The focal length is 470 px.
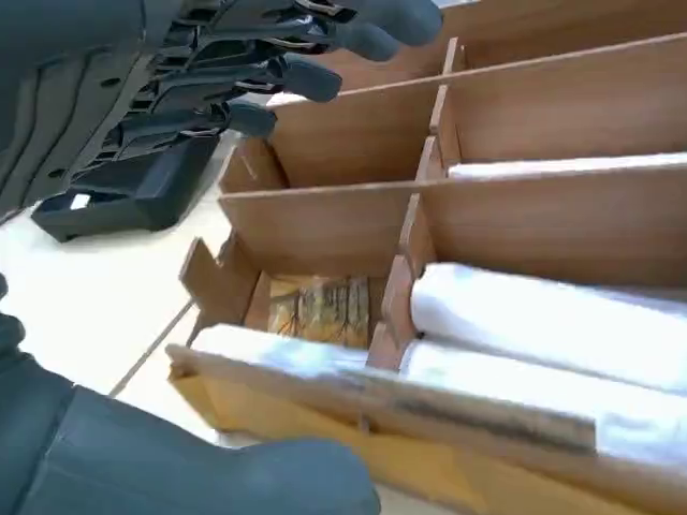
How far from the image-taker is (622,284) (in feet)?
0.564

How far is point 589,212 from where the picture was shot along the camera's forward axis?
0.156 meters

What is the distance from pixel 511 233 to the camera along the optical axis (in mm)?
169

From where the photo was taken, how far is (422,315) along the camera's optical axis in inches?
6.63

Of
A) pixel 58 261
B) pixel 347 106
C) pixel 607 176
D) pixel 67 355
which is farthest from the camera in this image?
pixel 58 261

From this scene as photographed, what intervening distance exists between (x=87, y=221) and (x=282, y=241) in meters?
0.306

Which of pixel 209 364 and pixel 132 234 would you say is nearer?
pixel 209 364

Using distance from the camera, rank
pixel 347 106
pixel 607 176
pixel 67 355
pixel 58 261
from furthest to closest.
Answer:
pixel 58 261, pixel 67 355, pixel 347 106, pixel 607 176

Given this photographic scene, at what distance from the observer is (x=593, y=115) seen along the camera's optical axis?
0.170m

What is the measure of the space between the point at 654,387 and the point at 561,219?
5.8cm

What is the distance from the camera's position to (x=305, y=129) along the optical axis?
222 millimetres

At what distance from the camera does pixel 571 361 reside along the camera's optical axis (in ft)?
0.482

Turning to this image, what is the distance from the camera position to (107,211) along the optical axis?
415 mm

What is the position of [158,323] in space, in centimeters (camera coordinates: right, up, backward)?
(-12.8, -4.6, -31.7)

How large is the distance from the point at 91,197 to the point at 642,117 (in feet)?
1.460

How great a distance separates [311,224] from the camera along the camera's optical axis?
0.204 metres

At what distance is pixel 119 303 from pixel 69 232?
6.17 inches

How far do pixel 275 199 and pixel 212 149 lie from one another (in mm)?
281

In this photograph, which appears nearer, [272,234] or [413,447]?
[413,447]

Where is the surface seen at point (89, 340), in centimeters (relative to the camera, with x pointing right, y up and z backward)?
(-18.3, -6.0, -32.6)

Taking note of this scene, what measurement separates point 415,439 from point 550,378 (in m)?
0.046

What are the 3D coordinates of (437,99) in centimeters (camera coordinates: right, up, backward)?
(3.5, 6.0, -17.9)

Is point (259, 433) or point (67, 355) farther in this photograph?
point (67, 355)
